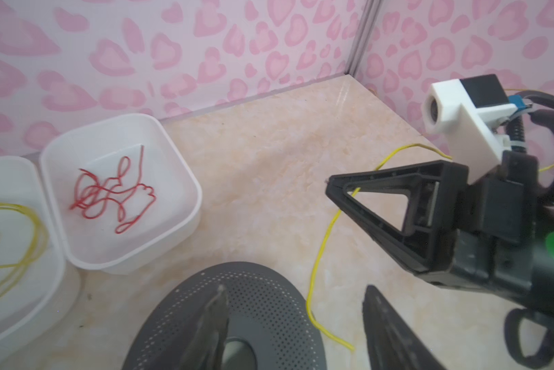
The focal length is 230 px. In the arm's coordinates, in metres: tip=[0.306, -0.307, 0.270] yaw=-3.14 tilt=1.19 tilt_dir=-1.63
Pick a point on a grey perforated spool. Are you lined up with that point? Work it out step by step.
Grey perforated spool: at (258, 303)
Where the gripper would land if it went straight down: (261, 351)
Offset right in the image ≈ -0.006 m
Offset up in the image ≈ 0.042 m
Image right, in the arm's axes = (cos(yaw), sin(yaw)) = (cos(-3.14), sin(-3.14)) = (-1.000, -0.002)
Image up, in the arm's axes = (-sin(yaw), cos(yaw)) = (0.002, -1.000)
Move = offset right × image right + offset up × image up = -0.006 × (-1.000, -0.002) + 0.042 × (0.002, -1.000) = (0.006, -0.042) m
New position = tip + move = (0.306, -0.307) + (0.006, -0.042) = (0.312, -0.349) m
Distance to move = √(0.006² + (-0.042)²) = 0.042 m
Lined up (within 0.02 m)? 0.042 ≥ 0.02, so no
